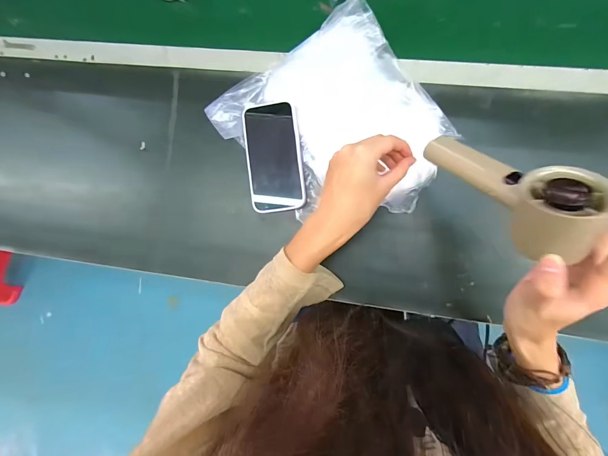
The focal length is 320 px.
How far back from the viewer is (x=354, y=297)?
43.3 centimetres

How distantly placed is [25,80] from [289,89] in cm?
43.4

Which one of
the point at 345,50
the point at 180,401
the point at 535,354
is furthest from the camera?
the point at 345,50

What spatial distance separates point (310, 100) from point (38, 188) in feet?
1.500

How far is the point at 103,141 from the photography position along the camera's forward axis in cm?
56.1

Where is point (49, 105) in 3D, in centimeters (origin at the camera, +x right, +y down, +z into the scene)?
(-41.1, -20.1, 53.5)

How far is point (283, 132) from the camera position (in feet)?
1.421

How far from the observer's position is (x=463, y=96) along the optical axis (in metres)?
0.403

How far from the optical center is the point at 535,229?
0.757ft

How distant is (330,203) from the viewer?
0.329m

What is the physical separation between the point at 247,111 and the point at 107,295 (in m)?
1.596

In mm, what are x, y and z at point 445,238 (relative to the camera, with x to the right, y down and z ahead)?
(229, 16, 498)

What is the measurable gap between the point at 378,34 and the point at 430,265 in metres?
0.338

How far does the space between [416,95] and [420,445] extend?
38.0 cm

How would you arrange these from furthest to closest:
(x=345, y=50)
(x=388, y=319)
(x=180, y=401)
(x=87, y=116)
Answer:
(x=87, y=116), (x=388, y=319), (x=345, y=50), (x=180, y=401)

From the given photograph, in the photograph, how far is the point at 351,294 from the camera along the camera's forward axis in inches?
17.04

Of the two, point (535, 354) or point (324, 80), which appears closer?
point (535, 354)

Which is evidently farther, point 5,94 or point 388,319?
point 5,94

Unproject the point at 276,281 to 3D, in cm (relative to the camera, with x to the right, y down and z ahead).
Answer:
(-2.9, 5.7, 35.1)

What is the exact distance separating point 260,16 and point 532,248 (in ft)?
1.575

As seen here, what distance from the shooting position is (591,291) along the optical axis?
0.228m

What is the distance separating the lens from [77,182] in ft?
1.814

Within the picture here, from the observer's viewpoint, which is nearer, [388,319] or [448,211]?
[388,319]
